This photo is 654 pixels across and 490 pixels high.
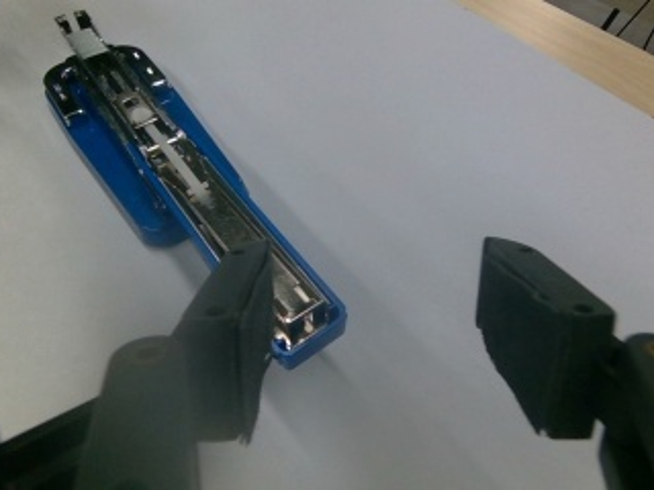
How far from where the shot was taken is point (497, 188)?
20.9 centimetres

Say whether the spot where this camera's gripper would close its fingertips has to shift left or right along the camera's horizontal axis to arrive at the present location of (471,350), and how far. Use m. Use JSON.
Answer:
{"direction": "right", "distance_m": 0.042}

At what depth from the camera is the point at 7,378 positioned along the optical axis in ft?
0.509

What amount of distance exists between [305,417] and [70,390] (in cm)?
8.1

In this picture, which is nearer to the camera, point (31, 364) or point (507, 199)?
point (31, 364)

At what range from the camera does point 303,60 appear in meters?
0.268

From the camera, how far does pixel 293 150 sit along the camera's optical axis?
0.730 ft

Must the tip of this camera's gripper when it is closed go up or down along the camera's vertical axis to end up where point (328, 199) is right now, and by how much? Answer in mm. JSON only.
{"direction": "up", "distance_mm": 28}

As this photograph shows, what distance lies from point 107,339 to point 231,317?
117mm

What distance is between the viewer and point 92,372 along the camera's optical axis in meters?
0.157

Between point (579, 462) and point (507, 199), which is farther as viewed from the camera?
point (507, 199)

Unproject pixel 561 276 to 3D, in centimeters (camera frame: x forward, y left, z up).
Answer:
(8.1, -4.3, -0.6)

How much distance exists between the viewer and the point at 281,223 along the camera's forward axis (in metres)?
0.196

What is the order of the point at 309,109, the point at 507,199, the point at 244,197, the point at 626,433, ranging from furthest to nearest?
the point at 309,109 → the point at 507,199 → the point at 244,197 → the point at 626,433

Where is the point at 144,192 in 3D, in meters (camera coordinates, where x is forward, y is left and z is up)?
(0.190, 0.078, 0.022)

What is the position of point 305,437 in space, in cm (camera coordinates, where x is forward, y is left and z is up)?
(14.5, 0.7, -6.3)

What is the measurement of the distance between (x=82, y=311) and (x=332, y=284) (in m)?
0.096

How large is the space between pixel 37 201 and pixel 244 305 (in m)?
0.175

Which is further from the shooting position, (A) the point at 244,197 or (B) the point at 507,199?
(B) the point at 507,199

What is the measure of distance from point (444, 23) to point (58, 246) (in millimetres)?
265

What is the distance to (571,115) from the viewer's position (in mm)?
242

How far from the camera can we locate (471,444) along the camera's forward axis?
5.65 inches

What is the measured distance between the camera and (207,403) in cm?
7.2

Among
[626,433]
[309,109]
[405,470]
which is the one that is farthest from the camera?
[309,109]

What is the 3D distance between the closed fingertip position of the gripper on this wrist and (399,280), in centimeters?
7.0

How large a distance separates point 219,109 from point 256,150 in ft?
0.128

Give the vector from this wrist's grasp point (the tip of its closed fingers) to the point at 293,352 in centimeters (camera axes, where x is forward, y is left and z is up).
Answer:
(1.3, 2.1, -2.4)
